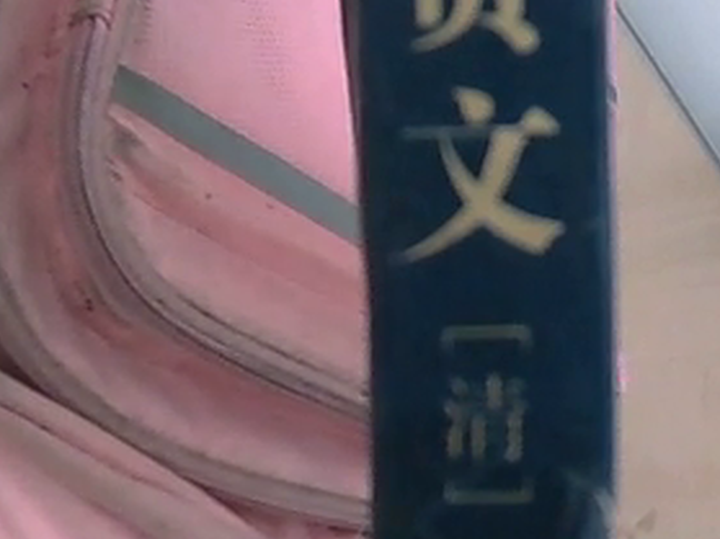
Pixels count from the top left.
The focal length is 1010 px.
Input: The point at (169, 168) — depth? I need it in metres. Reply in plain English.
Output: Approximately 0.255m.
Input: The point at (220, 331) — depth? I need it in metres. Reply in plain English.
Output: Approximately 0.261m.
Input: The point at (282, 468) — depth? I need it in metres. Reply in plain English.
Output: Approximately 0.287m.
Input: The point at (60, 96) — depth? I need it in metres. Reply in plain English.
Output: Approximately 0.243m.
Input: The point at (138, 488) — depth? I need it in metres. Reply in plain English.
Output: Approximately 0.243m.
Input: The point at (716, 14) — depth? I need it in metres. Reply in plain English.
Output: Approximately 0.763m.
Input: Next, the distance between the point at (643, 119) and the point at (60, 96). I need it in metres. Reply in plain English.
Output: Around 0.527m.
